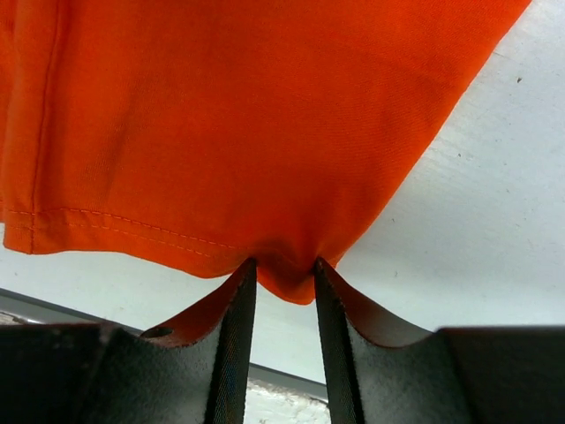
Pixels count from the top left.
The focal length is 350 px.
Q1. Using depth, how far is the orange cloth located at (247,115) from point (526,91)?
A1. Around 9.4 centimeters.

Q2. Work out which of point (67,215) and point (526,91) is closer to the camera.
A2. Point (526,91).

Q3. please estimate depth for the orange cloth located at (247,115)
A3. Around 11.9 centimeters.

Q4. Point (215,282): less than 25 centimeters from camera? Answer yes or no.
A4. Yes.

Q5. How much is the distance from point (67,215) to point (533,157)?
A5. Around 18.2 centimeters.

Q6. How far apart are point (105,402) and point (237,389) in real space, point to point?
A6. Around 7.4 centimeters.

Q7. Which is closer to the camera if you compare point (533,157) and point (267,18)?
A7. Point (267,18).

